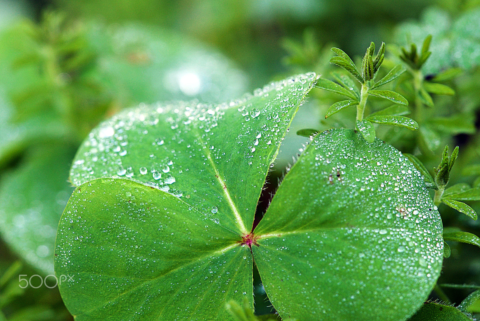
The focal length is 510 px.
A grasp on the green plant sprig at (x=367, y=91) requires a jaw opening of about 1.2 cm.
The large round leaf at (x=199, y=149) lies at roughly 6.2 cm from the camera.
